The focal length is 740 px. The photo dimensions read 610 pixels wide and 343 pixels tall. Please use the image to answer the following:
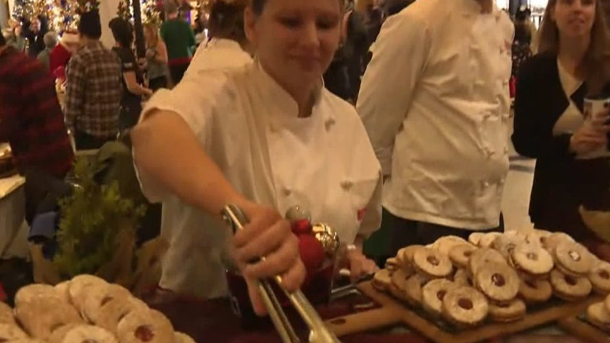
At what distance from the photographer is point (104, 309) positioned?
41.0 inches

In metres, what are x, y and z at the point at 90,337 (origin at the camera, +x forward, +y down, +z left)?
(0.96, 0.21, 0.28)

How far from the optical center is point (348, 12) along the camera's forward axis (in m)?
7.00

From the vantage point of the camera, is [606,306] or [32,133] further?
[32,133]

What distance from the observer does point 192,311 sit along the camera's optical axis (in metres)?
1.25

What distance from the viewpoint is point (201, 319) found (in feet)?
3.95

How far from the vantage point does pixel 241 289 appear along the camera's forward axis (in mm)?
1168

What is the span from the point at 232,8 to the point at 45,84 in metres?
1.30

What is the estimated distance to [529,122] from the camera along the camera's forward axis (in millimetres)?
2239

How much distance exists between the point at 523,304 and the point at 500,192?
3.19 feet

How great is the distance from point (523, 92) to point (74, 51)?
3.79 m

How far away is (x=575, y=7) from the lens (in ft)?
7.39

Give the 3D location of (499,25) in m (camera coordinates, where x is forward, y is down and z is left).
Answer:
(2.18, -0.43, -0.57)

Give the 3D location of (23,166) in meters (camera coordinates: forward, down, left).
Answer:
(3.48, -0.02, 1.30)

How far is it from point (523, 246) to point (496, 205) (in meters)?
0.82

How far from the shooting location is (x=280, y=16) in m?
1.28

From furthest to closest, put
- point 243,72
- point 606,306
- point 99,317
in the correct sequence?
point 243,72, point 606,306, point 99,317

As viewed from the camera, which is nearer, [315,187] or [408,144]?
[315,187]

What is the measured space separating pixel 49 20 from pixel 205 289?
5384 millimetres

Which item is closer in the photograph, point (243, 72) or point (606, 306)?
point (606, 306)

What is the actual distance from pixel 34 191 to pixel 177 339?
2481 mm

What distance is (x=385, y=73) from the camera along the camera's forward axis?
2.09 m

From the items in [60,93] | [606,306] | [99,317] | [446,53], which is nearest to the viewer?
[99,317]
